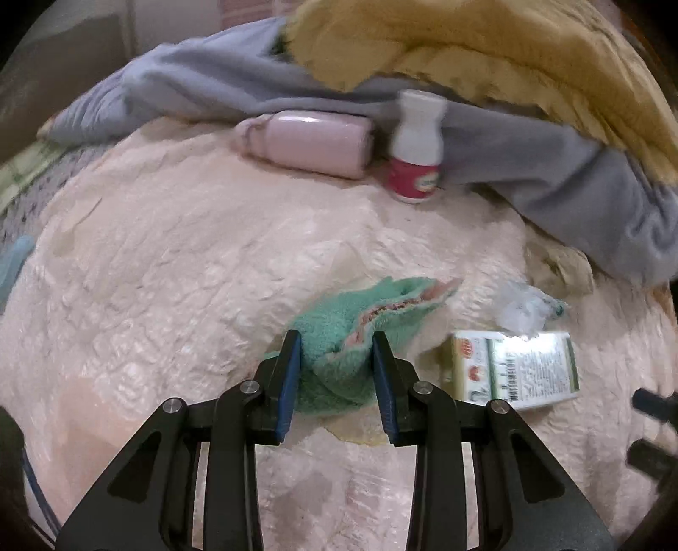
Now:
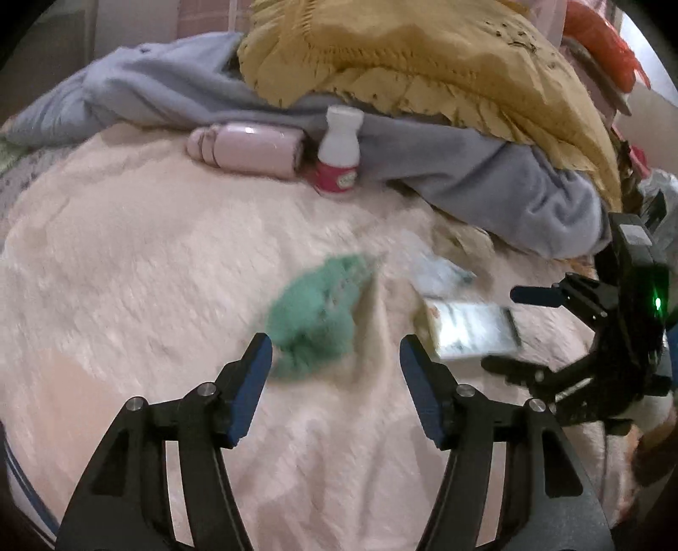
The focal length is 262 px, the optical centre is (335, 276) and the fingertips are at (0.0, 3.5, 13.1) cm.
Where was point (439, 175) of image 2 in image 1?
[533, 181]
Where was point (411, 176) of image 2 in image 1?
[502, 181]
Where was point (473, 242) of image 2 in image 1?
[574, 270]
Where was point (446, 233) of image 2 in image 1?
[544, 256]
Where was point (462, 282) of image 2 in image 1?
[554, 315]
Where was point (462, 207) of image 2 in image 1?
[557, 222]
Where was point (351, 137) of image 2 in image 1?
[432, 129]
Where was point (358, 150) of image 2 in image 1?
[441, 145]
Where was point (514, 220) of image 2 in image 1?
[611, 242]
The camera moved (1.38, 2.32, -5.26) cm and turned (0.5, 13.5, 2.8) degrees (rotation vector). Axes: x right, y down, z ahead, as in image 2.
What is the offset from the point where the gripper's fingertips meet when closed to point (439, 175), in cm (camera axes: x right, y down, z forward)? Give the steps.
Same point in image 1: (533, 181)
Lens distortion: too large to triangulate
Depth by eye ≈ 27.3 cm
Right of the camera ≈ 12.1 cm
Down from the camera ≈ -11.9 cm
From the fingertips = (right, down, depth) − fingertips = (12.1, -11.9, 27.3) − (0.0, 3.5, 13.1) = (12.1, -15.4, 14.2) cm
Would closing now pinch that exact spot? no
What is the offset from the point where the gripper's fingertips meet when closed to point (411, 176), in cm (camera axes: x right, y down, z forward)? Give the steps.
Same point in image 1: (502, 181)
Lens distortion: too large to triangulate
Depth by eye ≈ 28.9 cm
Right of the camera ≈ 9.1 cm
Down from the camera ≈ -12.1 cm
From the fingertips = (right, down, depth) − fingertips = (9.1, -12.1, 28.9) − (0.0, 3.5, 13.1) = (9.1, -15.6, 15.8) cm
Would closing now pinch that exact spot? no
